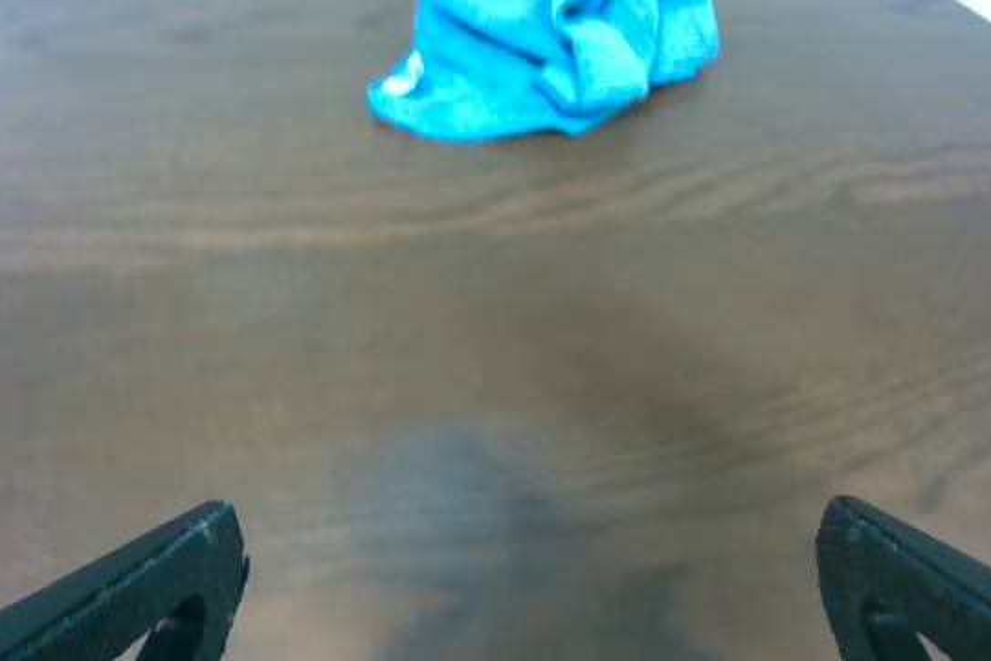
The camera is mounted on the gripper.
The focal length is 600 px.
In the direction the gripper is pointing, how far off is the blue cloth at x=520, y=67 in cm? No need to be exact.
34
